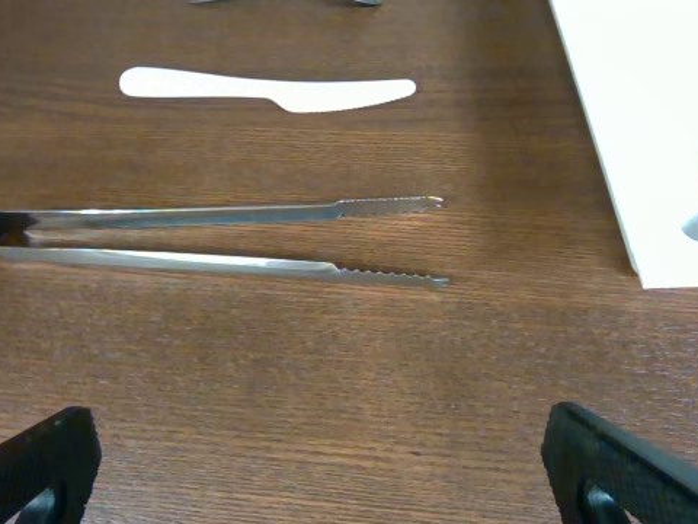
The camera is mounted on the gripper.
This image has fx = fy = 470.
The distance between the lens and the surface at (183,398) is 0.19 m.
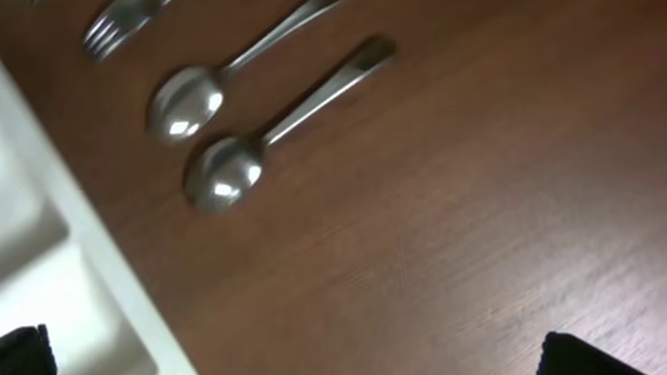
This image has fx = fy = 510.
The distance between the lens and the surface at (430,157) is 0.38 m.
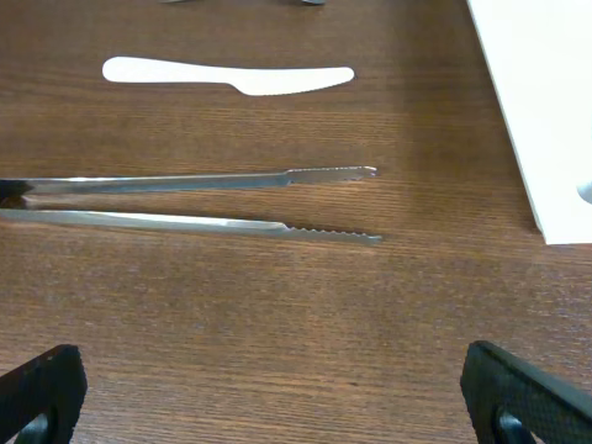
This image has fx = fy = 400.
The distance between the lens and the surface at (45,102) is 0.27 m.
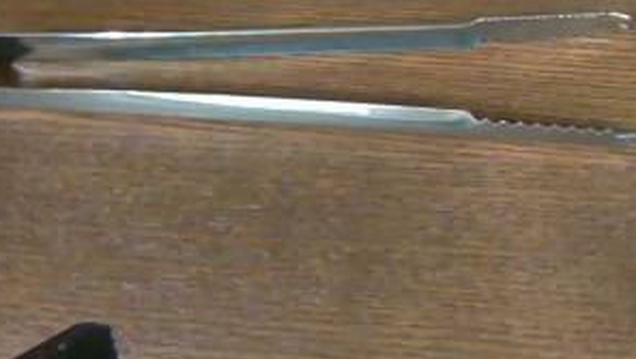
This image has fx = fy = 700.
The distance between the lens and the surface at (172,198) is 0.23 m.
